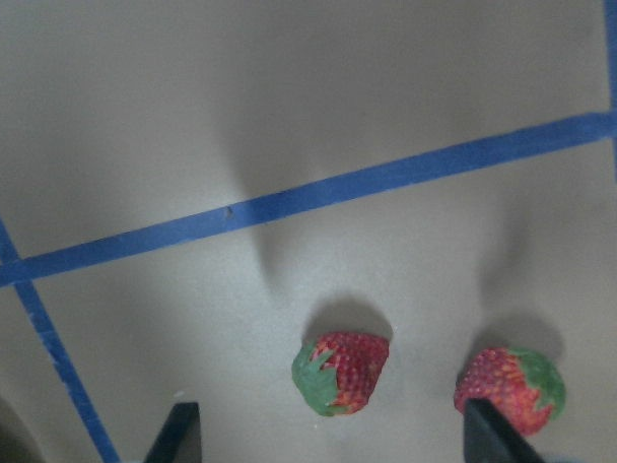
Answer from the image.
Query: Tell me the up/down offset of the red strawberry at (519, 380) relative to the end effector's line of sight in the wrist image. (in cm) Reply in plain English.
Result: In the eye-in-hand camera, the up/down gap between the gripper's aim and the red strawberry at (519, 380) is 1.2 cm up.
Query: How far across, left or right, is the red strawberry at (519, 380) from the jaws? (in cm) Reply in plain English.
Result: Taken left-right from the claw, the red strawberry at (519, 380) is located 6.4 cm to the right.
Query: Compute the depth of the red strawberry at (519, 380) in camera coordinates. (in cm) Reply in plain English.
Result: The red strawberry at (519, 380) sits 16.0 cm from the camera.
